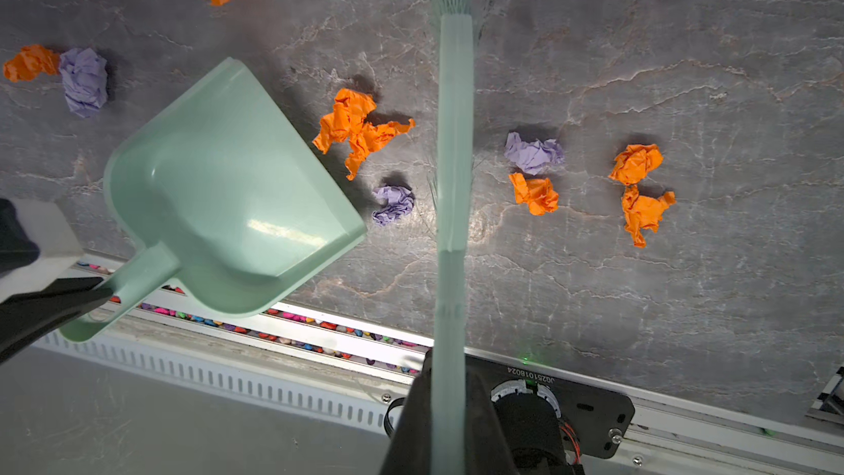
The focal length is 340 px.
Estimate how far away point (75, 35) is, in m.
0.265
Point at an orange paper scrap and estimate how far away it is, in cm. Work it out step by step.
Position in the image: (535, 193)
Edge pixels: (515, 197), (552, 188)
Apparent size = √((552 - 515)² + (197 - 188)²) = 38 px
Physical size ≈ 2.8 cm
Depth = focal length × physical size / apparent size = 340 × 2.8 / 38 = 25.1 cm
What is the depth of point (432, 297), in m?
0.305
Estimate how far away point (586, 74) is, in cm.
23.7
